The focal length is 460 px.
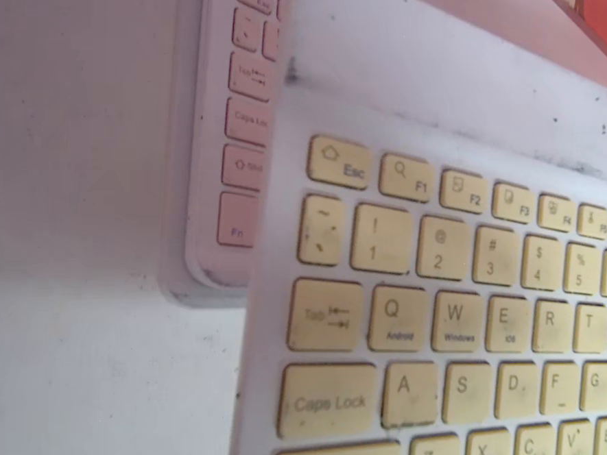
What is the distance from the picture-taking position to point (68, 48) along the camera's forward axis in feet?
0.607

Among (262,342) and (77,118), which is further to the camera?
(77,118)

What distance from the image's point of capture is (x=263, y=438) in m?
0.104

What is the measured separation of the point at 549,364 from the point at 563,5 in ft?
1.264

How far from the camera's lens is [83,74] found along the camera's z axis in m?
0.186

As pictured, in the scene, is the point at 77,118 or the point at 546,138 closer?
the point at 546,138

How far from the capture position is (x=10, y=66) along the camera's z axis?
0.584 ft

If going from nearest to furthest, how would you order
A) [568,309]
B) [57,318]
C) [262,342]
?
[262,342], [568,309], [57,318]

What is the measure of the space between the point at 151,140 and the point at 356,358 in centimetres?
12.1

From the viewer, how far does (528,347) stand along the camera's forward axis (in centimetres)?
12.3

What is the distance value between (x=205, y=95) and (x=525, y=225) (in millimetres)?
126

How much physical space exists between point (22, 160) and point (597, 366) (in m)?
0.192

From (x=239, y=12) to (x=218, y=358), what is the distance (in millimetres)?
127

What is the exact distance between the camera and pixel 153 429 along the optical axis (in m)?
0.184

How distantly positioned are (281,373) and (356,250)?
0.100 feet

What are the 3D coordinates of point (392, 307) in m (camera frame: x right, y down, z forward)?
(0.023, 0.019, 0.113)

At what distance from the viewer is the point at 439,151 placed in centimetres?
11.7

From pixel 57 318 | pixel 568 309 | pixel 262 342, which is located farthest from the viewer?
pixel 57 318

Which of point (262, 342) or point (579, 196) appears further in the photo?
point (579, 196)

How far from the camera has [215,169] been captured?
0.188m

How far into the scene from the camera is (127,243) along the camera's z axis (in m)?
0.187

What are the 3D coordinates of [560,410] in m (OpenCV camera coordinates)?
(0.078, 0.053, 0.123)

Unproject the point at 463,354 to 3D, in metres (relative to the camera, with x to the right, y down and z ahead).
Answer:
(0.044, 0.033, 0.118)
